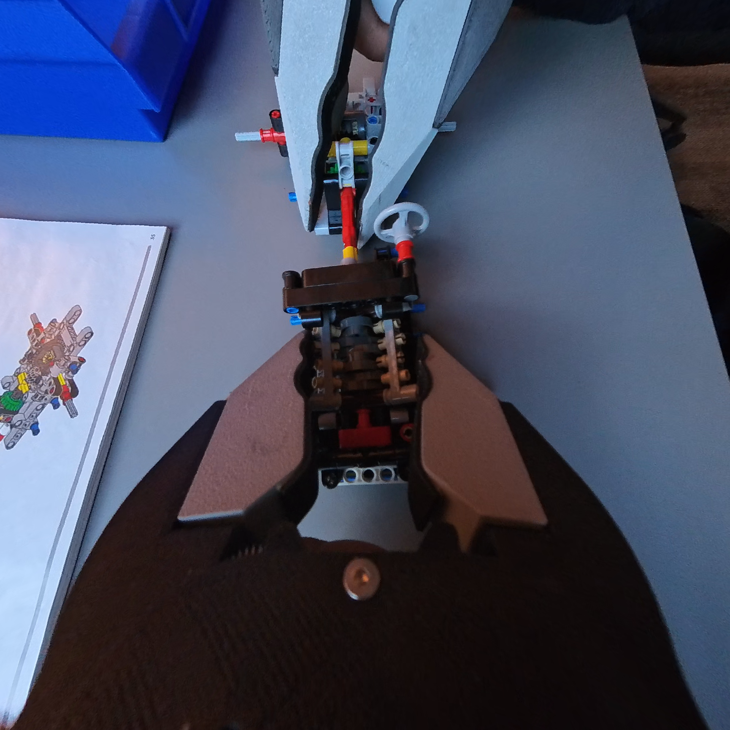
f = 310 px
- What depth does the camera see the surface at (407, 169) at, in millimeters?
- That's 141 mm.
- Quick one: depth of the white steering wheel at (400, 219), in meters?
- Roughly 0.12 m from the viewpoint.
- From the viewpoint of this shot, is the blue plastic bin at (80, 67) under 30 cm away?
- yes
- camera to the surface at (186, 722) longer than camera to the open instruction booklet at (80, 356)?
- no
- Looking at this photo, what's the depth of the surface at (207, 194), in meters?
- The depth is 0.20 m.
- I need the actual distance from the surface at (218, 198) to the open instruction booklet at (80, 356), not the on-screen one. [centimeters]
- I'd say 13 cm.
